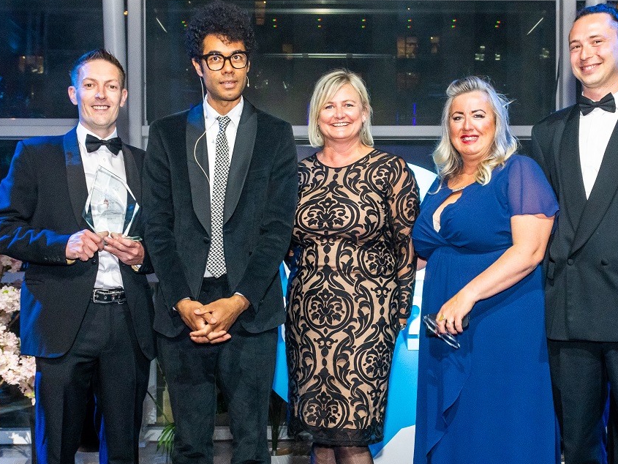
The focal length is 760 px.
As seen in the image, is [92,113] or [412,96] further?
[412,96]

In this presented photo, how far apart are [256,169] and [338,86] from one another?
1.49 ft

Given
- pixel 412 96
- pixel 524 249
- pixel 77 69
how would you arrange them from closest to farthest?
1. pixel 524 249
2. pixel 77 69
3. pixel 412 96

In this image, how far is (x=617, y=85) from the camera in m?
2.54

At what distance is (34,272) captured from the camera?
9.10ft

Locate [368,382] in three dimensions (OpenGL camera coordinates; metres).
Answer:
(0.20, -0.51, -2.58)

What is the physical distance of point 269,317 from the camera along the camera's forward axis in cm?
249

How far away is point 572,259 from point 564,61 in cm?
211

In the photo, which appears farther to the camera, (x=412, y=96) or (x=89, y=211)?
(x=412, y=96)

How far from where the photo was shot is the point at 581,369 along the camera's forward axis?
95.7 inches

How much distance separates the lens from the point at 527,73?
4342 mm

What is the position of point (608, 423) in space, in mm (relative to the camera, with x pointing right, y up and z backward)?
(1080, -693, -2661)

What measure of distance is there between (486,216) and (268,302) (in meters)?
0.76

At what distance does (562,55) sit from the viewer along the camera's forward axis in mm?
4211

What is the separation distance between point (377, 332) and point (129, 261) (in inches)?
34.3

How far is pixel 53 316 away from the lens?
267 cm

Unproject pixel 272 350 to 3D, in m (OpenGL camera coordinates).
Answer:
(-0.12, -0.39, -2.53)

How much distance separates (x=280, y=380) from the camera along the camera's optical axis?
9.04ft

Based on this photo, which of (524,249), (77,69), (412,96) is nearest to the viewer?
(524,249)

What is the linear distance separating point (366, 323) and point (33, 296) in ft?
3.81

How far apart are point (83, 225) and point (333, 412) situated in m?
1.08

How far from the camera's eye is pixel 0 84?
4707 mm

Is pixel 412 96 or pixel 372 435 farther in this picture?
pixel 412 96
